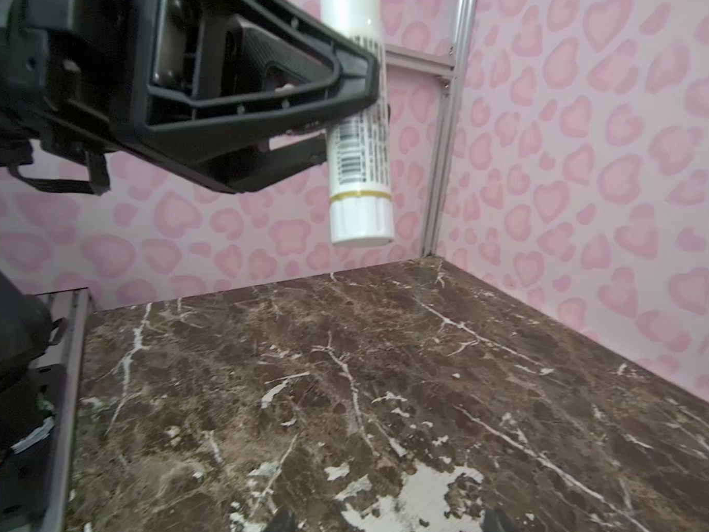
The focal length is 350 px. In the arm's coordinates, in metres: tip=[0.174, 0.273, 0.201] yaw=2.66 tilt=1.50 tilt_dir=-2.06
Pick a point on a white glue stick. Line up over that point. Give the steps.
White glue stick: at (360, 170)
Going straight down, the gripper lands: below the picture
Gap right in the picture ≈ -0.013 m
Gap up in the picture ≈ 0.077 m
Picture right, in the arm's axes = (cos(yaw), sin(yaw)) = (cos(2.66), sin(2.66)) = (-0.886, 0.463)
Picture up, in the arm's axes = (-sin(yaw), cos(yaw)) = (-0.463, -0.886)
Move = gap right * picture right + gap up * picture up = -0.013 * (-0.886, 0.463) + 0.077 * (-0.463, -0.886) = (-0.024, -0.074) m
Target = tip + move = (0.174, 0.273) + (-0.024, -0.074) = (0.150, 0.199) m
Distance to move = sqrt((-0.024)^2 + (-0.074)^2) = 0.078 m
Lined up to begin with (within 0.02 m)? 0.078 >= 0.02, so no
